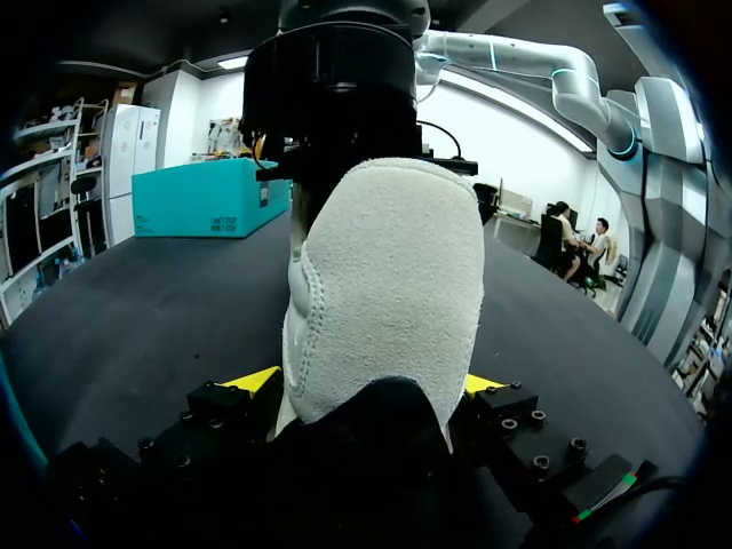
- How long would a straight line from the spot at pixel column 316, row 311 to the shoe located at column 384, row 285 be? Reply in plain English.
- They're about 2 cm apart.
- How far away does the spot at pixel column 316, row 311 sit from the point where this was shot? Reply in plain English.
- Depth: 8 cm.
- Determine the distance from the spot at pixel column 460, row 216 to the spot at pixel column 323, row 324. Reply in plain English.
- ~6 cm
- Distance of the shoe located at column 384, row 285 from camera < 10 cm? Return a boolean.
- true
